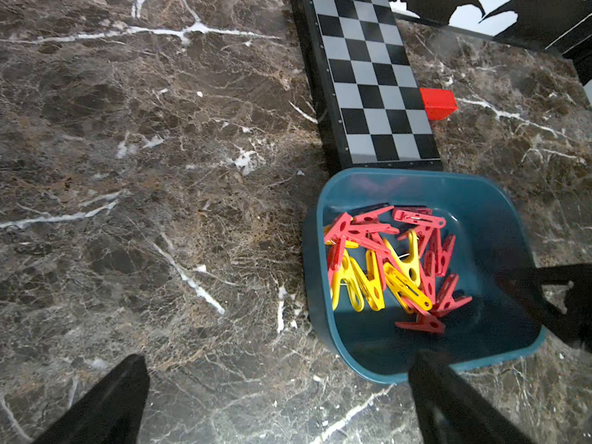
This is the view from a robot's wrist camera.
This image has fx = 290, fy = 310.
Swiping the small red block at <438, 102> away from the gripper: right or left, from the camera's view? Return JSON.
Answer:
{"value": "right"}
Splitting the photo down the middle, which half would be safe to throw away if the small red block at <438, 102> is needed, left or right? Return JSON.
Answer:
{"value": "left"}
